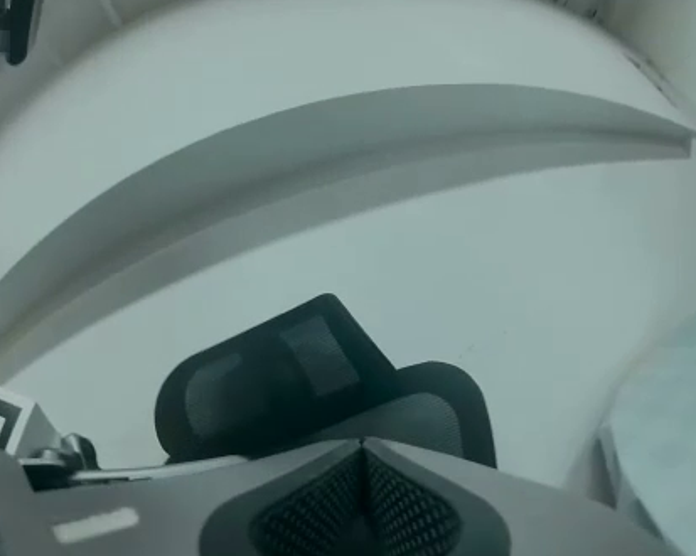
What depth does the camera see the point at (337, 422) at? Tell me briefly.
Roughly 12.8 inches.

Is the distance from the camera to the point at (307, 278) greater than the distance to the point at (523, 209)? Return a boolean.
false

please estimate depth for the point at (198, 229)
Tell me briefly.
Close to 20.7 inches.

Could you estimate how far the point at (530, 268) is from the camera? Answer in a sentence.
It's about 19.7 inches away.

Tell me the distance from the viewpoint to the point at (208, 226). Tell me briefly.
Somewhere near 20.8 inches.

